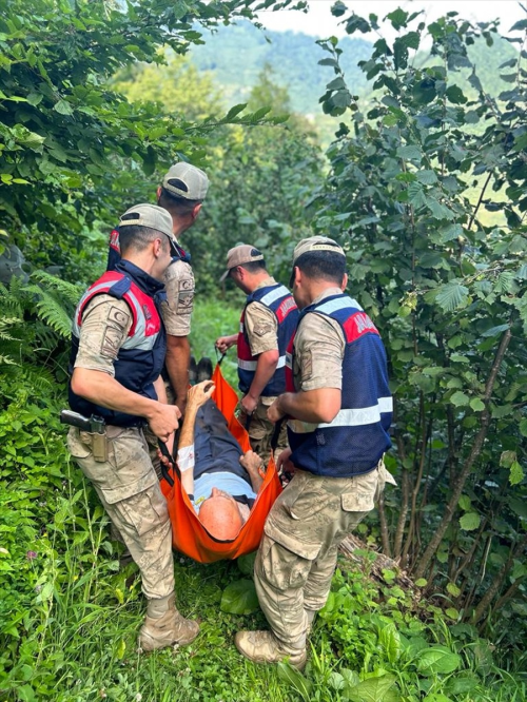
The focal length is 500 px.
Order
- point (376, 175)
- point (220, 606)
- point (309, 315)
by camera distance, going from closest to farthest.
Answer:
1. point (309, 315)
2. point (220, 606)
3. point (376, 175)

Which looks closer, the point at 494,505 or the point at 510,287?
the point at 510,287

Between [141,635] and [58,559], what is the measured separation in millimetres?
507

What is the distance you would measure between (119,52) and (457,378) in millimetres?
2459

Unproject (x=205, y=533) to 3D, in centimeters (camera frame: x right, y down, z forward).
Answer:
(-26, 82, 222)

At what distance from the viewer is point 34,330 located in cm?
310

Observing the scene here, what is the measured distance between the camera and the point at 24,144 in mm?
2299

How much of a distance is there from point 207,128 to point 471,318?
1.86 metres

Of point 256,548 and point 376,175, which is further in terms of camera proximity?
point 376,175

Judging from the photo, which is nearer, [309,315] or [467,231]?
[309,315]

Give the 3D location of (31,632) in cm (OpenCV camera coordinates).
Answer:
(-91, 111, 195)

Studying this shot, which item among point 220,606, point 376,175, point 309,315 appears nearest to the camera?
point 309,315

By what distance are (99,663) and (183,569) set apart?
0.70 meters

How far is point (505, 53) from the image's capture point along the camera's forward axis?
378 centimetres

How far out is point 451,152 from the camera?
263cm

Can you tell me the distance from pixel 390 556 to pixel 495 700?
1.02 meters

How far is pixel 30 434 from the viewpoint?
8.37ft

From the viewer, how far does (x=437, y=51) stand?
8.96 ft

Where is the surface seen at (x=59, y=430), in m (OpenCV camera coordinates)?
(-1.13, 0.44, 2.74)

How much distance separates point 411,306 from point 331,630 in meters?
1.67

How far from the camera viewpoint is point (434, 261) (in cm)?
269

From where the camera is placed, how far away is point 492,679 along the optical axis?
2449mm

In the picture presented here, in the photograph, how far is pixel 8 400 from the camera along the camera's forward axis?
2.72 m
